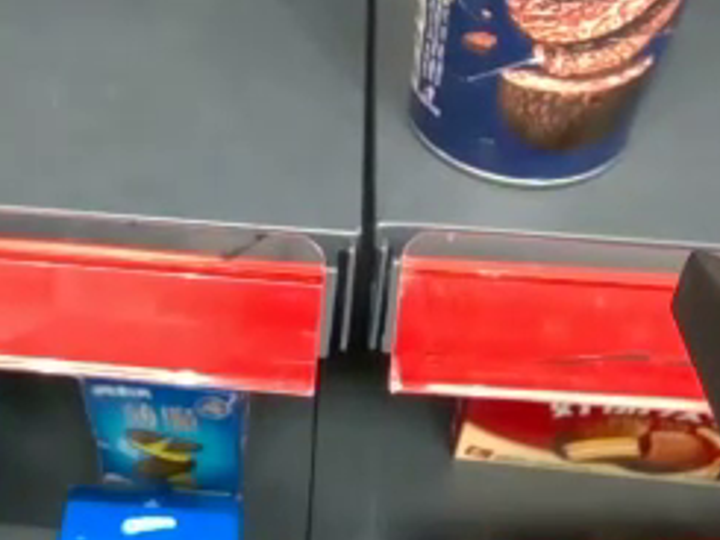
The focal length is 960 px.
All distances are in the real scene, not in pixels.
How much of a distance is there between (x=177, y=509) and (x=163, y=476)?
0.122 m

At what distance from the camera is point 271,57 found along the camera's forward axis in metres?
0.321

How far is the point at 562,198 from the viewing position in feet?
0.940

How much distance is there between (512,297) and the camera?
0.269m

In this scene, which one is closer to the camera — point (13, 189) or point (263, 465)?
point (13, 189)

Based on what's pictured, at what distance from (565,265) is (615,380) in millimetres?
37

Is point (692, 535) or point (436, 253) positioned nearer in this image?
point (436, 253)

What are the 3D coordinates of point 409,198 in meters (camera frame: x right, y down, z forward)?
(0.014, -0.020, 0.282)

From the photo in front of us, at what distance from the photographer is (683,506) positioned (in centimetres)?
68.0

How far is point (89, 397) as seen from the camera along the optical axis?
0.570m

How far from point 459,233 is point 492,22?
57 mm

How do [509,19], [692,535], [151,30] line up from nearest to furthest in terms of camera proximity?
[509,19] → [151,30] → [692,535]

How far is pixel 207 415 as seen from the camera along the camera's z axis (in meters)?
0.576

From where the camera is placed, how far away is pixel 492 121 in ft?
0.902

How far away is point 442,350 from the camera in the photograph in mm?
276

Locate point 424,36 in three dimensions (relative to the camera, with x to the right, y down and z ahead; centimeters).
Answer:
(1.7, -6.4, 27.6)

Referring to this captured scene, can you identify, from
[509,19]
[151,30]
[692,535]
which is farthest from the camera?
[692,535]

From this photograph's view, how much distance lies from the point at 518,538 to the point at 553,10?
1.568ft

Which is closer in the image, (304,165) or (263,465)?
(304,165)

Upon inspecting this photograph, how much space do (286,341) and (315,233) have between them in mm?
32

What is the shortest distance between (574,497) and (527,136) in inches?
18.01

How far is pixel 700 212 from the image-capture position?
0.944ft

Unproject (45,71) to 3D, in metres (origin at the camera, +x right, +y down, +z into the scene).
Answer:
(-0.102, -0.064, 0.308)
